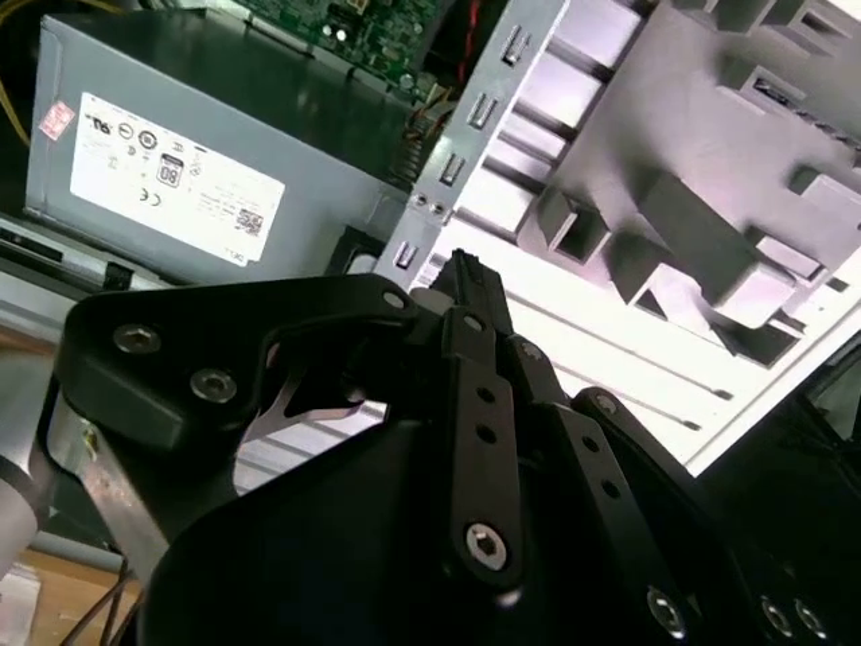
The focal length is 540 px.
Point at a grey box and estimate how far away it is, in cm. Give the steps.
Location: (193, 73)
Endpoints: (32, 131), (391, 165)
Size in pixels = √((391 - 32)² + (165 - 131)²) = 361 px
Physical size ≈ 13.6 cm
Depth = focal length × physical size / size in pixels = 540 × 13.6 / 361 = 20.3 cm
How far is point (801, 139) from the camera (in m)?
0.331
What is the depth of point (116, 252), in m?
0.223
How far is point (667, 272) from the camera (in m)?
0.343
